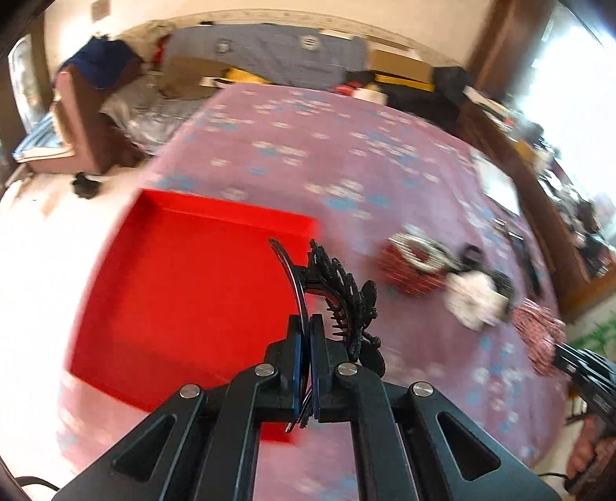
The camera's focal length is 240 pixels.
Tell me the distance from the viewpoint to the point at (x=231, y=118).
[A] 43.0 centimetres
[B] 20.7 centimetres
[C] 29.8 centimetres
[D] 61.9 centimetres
A
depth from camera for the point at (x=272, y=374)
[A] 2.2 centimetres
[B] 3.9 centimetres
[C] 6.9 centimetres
C
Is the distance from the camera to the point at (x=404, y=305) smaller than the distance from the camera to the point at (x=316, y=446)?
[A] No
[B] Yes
A
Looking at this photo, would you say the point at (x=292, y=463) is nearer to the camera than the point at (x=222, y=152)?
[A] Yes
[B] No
A
